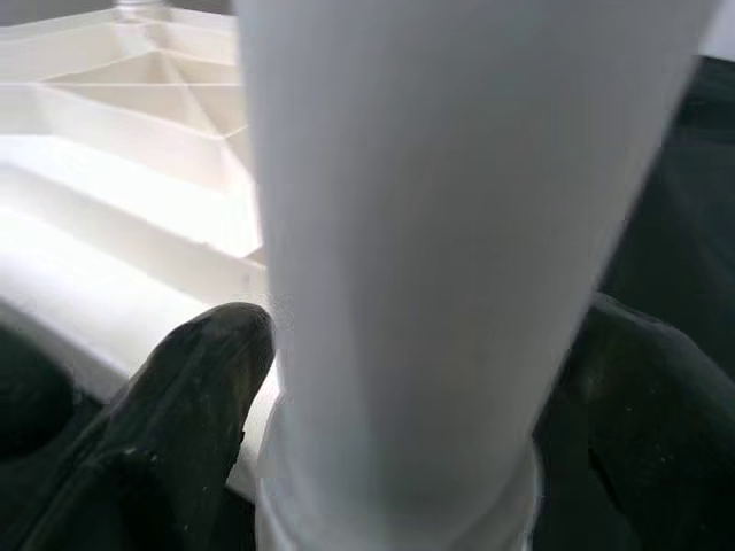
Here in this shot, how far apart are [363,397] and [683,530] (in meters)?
0.05

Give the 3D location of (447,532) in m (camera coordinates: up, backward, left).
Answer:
(-0.041, -0.073, -0.013)

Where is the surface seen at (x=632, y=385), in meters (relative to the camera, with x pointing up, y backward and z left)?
(-0.017, -0.069, -0.040)

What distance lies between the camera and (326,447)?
0.226ft

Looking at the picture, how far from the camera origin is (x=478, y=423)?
0.06 metres

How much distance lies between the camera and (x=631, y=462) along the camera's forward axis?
6.8cm

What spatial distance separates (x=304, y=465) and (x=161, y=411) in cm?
2.7

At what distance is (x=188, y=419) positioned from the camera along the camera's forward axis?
0.06 m

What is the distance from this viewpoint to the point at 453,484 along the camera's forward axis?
68 mm

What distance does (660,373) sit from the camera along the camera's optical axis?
0.215 feet

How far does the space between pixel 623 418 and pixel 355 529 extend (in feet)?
0.15

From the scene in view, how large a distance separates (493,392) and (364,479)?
23 mm

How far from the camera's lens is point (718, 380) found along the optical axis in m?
0.06

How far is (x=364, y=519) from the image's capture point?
7.1 cm

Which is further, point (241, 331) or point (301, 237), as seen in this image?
point (241, 331)

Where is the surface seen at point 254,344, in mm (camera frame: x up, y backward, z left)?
(-13, -82, 20)

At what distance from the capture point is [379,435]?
62mm

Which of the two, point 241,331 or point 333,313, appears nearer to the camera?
point 333,313
